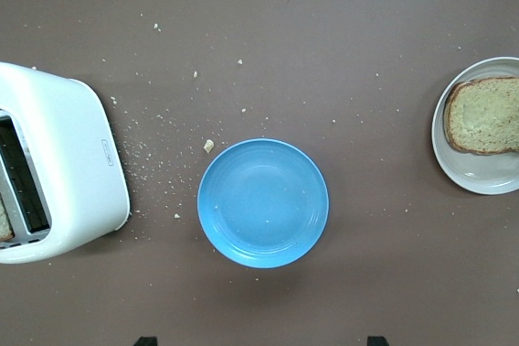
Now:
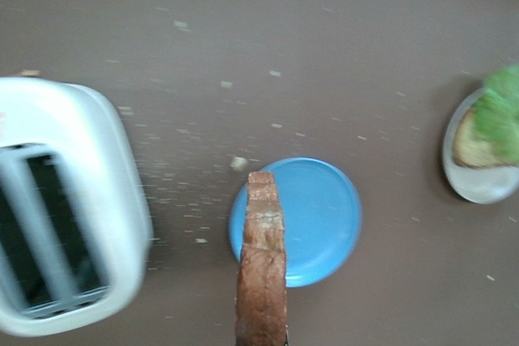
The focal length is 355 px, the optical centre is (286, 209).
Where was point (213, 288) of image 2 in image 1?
[189, 262]
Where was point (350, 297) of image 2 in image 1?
[332, 289]
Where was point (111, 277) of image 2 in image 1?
[54, 221]
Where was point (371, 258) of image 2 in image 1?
[354, 249]
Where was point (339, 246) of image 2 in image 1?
[311, 231]
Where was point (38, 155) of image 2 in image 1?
[1, 118]
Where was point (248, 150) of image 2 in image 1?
[219, 133]
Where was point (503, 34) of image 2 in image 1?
[508, 1]
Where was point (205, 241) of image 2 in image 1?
[181, 216]
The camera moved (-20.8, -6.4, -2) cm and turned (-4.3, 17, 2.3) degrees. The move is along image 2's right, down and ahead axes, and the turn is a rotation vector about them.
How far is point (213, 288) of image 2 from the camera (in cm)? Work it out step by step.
Same point in image 1: (189, 262)
Lens distortion: small
With the camera's turn undone = (189, 262) rotated by (4.3, -17, -2.3) degrees = (66, 247)
Disparity in x = 66 - 213 = -147 px
Pixels from centre = 66 - 286 = -220 px
Depth = (focal length * move right - pixels from centre * move ahead) / disparity = (355 * (-20.8) - (-220) * (-2)) / (-147) = (-7384 - 440) / (-147) = -7824 / (-147) = 53.2 cm
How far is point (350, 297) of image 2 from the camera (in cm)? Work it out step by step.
Same point in image 1: (332, 289)
Lens distortion: small
With the camera's turn undone = (332, 289) rotated by (4.3, -17, -2.3) degrees = (229, 262)
Disparity in x = 229 - 350 = -121 px
Pixels from centre = 229 - 286 = -57 px
Depth = (focal length * move right - pixels from centre * move ahead) / disparity = (355 * (-20.8) - (-57) * (-2)) / (-121) = (-7384 - 114) / (-121) = -7498 / (-121) = 62.0 cm
